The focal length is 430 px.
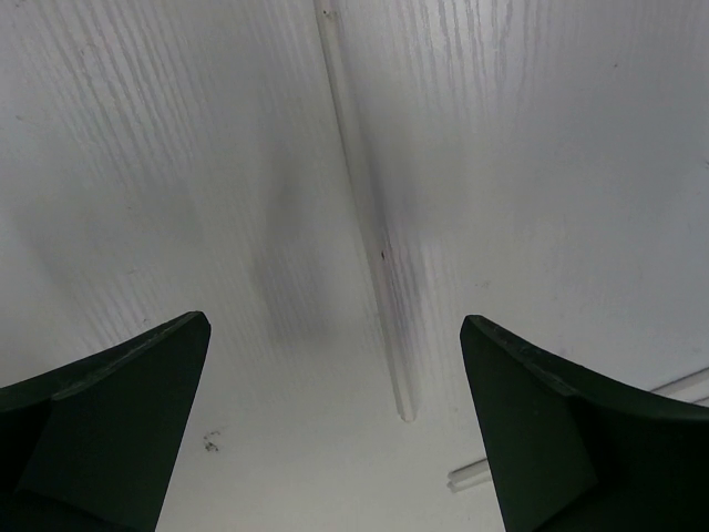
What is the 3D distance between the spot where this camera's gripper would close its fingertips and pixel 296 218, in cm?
4.4

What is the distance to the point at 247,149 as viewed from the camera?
15.2 centimetres

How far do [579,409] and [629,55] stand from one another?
132mm

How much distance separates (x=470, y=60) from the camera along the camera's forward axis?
0.465 ft

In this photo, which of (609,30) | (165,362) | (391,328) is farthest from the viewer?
(391,328)

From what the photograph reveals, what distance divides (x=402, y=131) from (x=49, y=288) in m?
0.153

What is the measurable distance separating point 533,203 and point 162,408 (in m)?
0.147

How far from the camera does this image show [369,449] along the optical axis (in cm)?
23.3

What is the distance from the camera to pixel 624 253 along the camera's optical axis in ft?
0.598

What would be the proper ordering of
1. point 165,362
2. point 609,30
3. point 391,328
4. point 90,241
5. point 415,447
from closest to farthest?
point 165,362
point 609,30
point 90,241
point 391,328
point 415,447

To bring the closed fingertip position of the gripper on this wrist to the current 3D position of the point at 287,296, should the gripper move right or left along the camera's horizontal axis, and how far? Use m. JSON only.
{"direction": "left", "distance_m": 0.021}

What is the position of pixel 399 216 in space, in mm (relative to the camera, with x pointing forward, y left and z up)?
(168, -19, 22)

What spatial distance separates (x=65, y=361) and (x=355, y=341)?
0.130 meters

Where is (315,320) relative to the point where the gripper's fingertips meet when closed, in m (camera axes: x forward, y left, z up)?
(0.040, 0.010, -0.004)

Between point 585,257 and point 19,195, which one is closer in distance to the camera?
point 19,195

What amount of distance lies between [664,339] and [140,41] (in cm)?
25.3

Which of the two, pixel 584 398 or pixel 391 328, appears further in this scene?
pixel 391 328

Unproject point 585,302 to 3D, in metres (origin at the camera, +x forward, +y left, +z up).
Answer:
(0.193, -0.106, -0.013)

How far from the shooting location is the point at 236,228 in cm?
16.6

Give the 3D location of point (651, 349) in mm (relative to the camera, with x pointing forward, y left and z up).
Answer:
(210, -148, -38)

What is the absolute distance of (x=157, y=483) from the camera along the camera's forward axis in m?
0.111

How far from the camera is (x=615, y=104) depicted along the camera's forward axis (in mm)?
152

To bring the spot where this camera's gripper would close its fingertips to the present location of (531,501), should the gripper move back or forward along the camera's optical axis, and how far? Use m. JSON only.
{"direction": "back", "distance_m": 0.057}

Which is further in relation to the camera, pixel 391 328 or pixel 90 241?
pixel 391 328

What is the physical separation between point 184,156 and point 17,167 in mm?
58

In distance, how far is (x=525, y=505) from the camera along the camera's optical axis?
9.5cm

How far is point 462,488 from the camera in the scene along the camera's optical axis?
25.5 cm
